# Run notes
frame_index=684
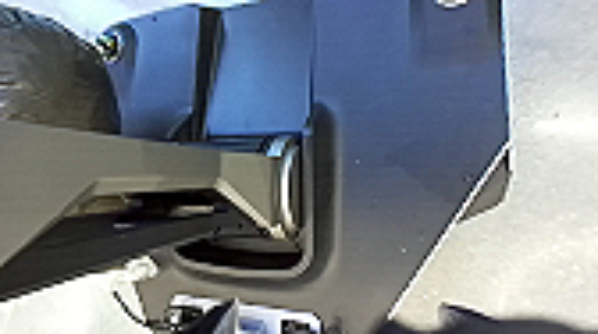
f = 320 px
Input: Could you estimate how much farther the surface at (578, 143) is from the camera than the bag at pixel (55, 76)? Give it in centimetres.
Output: 31.1 cm
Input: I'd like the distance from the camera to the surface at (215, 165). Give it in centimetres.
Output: 25.3 cm
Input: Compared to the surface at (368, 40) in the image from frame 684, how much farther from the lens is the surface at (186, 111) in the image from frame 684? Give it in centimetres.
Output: 8.5 cm
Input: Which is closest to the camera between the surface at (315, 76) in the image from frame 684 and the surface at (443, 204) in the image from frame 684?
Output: The surface at (443, 204) in the image from frame 684
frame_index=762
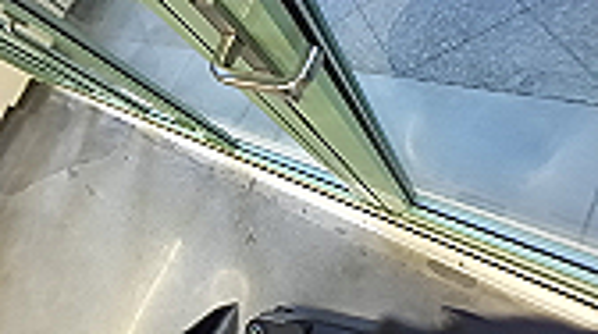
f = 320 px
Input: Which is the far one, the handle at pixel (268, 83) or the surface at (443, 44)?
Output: The surface at (443, 44)
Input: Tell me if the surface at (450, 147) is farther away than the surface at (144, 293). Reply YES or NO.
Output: NO
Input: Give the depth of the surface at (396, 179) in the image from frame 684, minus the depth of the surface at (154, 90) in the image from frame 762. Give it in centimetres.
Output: -85.7 cm
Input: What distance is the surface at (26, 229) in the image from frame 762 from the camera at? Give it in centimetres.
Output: 248.6 cm
